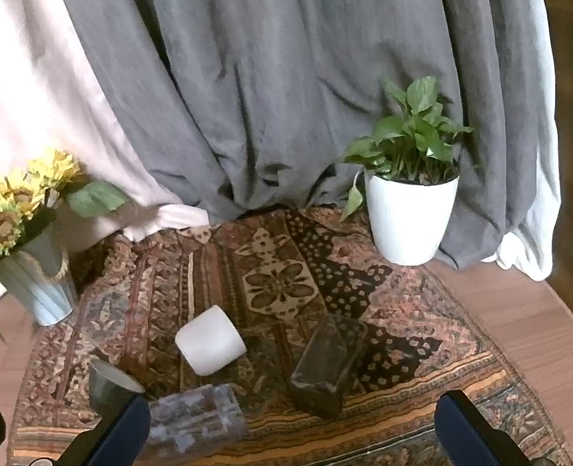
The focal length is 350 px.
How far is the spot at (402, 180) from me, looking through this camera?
43.9 cm or so.
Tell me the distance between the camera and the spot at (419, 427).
Roughly 29.5 cm from the viewpoint.
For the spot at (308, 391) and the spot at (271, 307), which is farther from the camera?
Looks like the spot at (271, 307).
